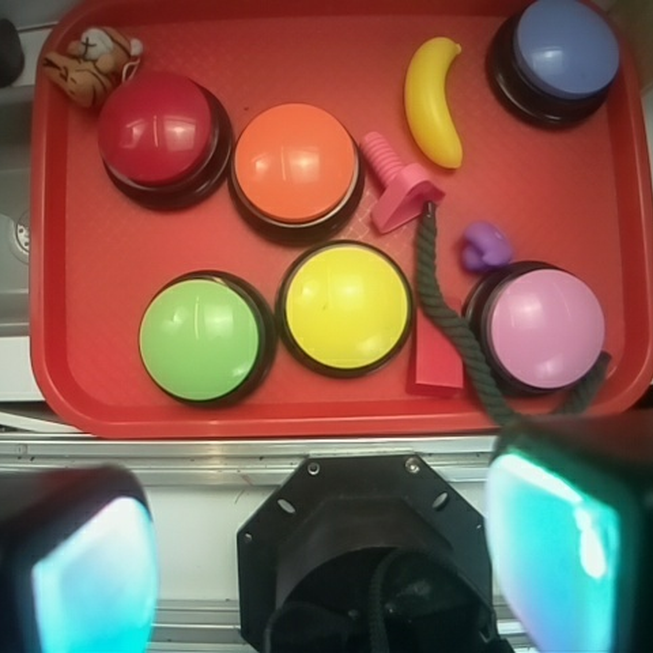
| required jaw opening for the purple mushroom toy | 2.9 centimeters |
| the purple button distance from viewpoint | 26.1 centimeters |
